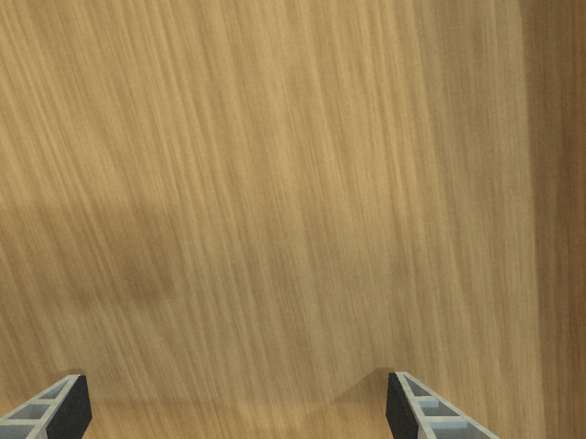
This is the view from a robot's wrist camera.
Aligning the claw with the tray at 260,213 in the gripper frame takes 7 mm right and 55 mm up.
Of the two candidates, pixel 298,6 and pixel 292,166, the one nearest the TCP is pixel 292,166.
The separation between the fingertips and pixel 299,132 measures 79 mm.
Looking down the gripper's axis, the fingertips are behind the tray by 6 mm.
